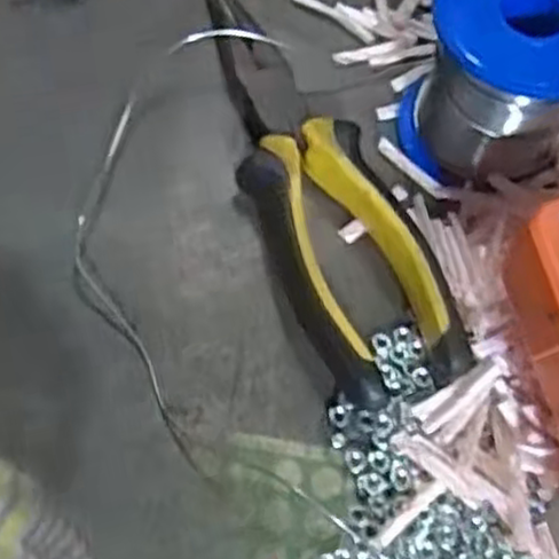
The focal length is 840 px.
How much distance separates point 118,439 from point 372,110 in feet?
0.508

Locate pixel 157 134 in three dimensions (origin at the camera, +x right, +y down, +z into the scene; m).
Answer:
(-0.045, -0.053, 0.309)

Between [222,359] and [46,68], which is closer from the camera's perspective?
[222,359]

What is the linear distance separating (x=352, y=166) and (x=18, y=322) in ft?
0.394

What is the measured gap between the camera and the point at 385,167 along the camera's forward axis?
0.307 metres

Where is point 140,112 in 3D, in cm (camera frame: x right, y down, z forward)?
(-5.1, -6.1, 31.1)

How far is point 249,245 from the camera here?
28.9 centimetres

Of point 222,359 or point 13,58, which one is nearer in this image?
point 222,359

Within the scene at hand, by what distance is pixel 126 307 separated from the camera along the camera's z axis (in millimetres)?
279

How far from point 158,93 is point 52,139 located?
0.044 meters

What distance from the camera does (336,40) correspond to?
33.1 cm

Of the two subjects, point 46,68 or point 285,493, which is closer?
point 285,493

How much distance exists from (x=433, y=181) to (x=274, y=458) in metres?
0.116

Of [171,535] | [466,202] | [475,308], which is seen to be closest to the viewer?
[171,535]

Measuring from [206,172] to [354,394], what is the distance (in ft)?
0.317

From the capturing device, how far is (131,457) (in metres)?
0.251

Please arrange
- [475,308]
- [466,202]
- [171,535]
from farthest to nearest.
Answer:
[466,202] > [475,308] > [171,535]

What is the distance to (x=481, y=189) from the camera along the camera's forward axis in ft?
0.978

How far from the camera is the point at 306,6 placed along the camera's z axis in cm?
33.6

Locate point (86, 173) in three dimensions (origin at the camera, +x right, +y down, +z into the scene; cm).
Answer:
(-6.7, -3.7, 29.5)

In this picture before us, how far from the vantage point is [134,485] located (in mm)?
248

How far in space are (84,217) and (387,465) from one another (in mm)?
131

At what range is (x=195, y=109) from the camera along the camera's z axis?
31.5 cm
